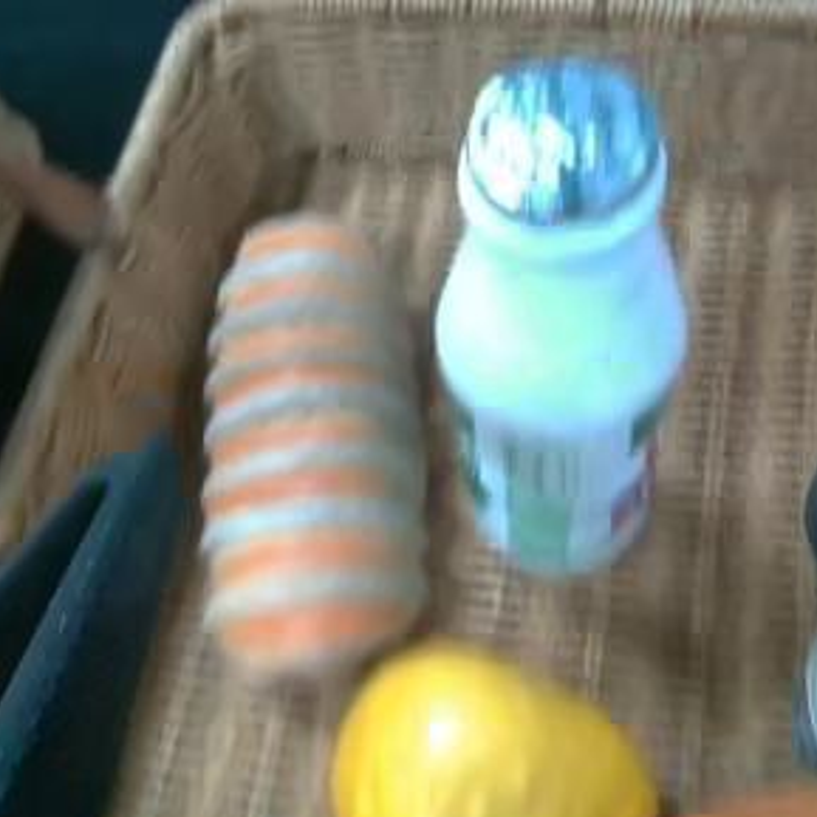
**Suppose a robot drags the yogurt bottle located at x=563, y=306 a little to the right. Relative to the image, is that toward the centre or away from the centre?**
away from the centre

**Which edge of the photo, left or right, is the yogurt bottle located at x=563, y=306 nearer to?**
right

